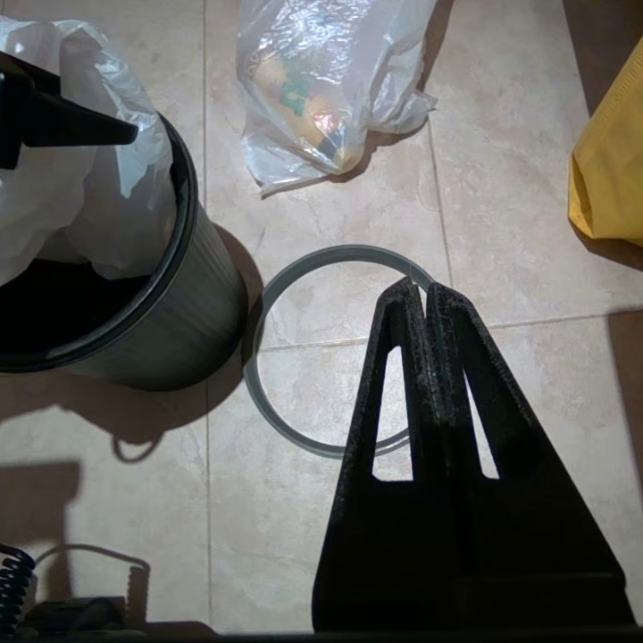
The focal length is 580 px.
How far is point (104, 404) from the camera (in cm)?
67.6
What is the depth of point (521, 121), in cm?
74.7
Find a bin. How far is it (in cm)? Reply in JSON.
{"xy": [165, 304], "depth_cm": 47.5}
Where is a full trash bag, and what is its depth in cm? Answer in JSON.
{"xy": [327, 90], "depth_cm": 69.5}
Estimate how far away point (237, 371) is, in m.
0.68
